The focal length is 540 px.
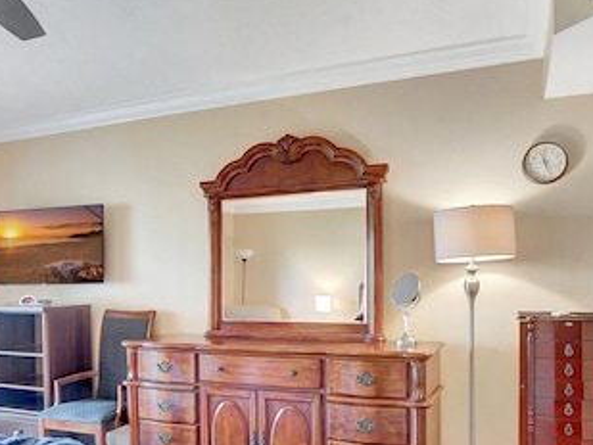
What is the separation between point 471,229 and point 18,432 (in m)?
3.35

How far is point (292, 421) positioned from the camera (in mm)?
2800

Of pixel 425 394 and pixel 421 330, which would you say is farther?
pixel 421 330

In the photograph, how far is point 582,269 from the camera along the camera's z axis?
9.45 feet

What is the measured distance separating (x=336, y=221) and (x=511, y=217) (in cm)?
102

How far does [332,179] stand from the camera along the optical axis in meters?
3.34

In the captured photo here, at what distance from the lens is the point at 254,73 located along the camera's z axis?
11.2ft

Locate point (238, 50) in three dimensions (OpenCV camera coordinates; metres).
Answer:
(-0.32, -0.93, 3.07)

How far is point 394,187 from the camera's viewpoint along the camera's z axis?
326cm

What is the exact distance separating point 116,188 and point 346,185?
5.93 feet

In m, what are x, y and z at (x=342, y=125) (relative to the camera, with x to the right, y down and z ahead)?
(0.28, -0.58, 3.40)

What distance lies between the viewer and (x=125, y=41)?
2.93 metres

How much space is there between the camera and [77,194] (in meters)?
4.17

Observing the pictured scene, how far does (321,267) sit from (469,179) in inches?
39.3

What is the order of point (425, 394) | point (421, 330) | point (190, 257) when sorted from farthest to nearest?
point (190, 257) > point (421, 330) > point (425, 394)

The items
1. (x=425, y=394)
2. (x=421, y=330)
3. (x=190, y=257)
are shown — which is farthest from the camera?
(x=190, y=257)

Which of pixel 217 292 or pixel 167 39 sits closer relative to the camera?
pixel 167 39

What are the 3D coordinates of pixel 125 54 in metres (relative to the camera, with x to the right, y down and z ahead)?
(-0.95, -0.92, 3.10)

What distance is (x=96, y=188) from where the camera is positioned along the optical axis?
411cm

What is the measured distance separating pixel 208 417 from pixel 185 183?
1.62 meters

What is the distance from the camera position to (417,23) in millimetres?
2800

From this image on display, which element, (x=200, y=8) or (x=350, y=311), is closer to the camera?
(x=200, y=8)

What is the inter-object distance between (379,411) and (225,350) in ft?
2.98
